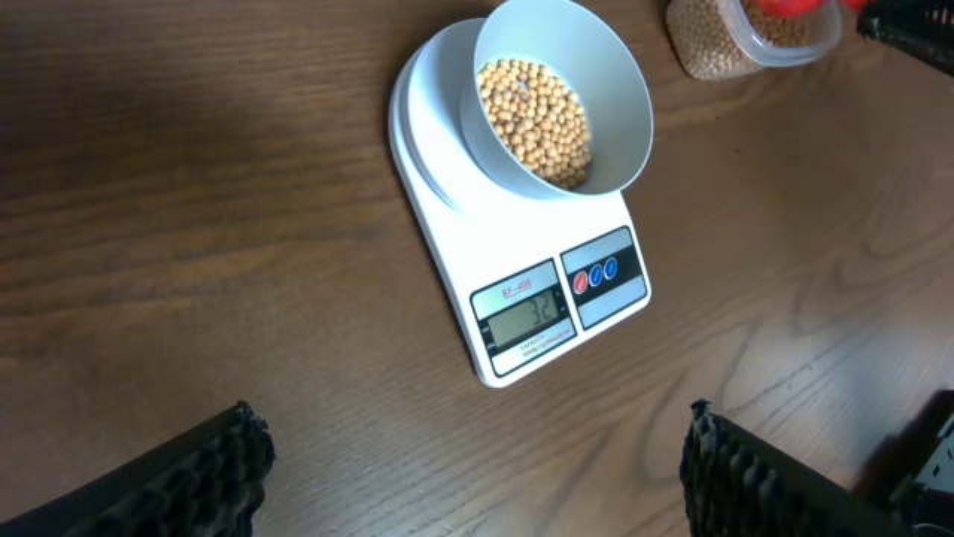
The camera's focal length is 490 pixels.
In the gripper's own frame, the bowl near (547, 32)'s up/down displacement from the approach line is 7.2 centimeters up.
Straight-line range from the fingertips to the button near (611, 266): 26.8 centimeters.
The display is located 21.8 centimeters from the end effector's fingertips.
Distance from the fingertips to the scale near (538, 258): 22.6 centimeters.
To line up with the bowl, the gripper must shift right.
